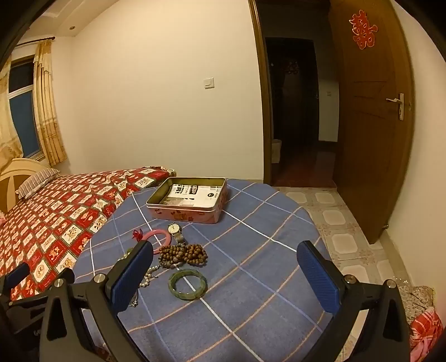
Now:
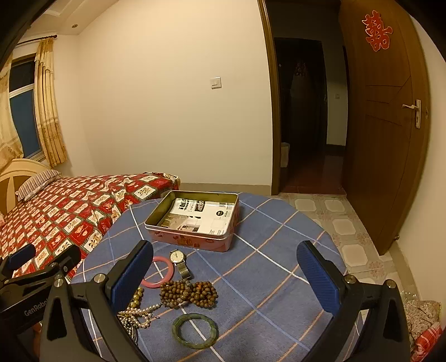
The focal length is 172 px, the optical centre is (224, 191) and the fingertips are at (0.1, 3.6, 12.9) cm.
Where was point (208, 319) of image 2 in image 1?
[198, 273]
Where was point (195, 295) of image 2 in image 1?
[188, 254]
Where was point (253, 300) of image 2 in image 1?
[237, 259]
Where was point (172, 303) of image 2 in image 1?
[169, 262]
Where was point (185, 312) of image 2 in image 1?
[179, 269]
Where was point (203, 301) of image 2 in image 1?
[195, 260]
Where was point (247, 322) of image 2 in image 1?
[232, 276]
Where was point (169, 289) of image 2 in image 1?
[166, 252]
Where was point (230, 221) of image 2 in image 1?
[218, 198]
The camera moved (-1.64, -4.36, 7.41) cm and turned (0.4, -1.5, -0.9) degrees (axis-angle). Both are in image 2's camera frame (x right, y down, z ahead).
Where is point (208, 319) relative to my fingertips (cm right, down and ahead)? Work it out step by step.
In image 1: (198, 273)
Lens distortion: too large to triangulate
Depth ≈ 20.4 cm
Right of the camera ≈ -2.5 cm
Down from the camera ≈ 19.1 cm
Offset = (right, down, depth) - fingertips = (-2.5, 19.1, 20.4) - (0.1, 3.6, 12.9) = (-2.6, 15.5, 7.5) cm
Would the fingertips close on that exact spot? no
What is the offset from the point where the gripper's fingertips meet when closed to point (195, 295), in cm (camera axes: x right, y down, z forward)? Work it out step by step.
In image 1: (188, 254)
Lens distortion: too large to triangulate
Depth ≈ 23.5 cm
Right of the camera ≈ -4.7 cm
Down from the camera ≈ 16.5 cm
Offset = (right, down, depth) - fingertips = (-4.7, 16.5, 23.5) - (0.1, 3.6, 12.9) = (-4.8, 12.9, 10.6) cm
Would the fingertips close on that exact spot? no
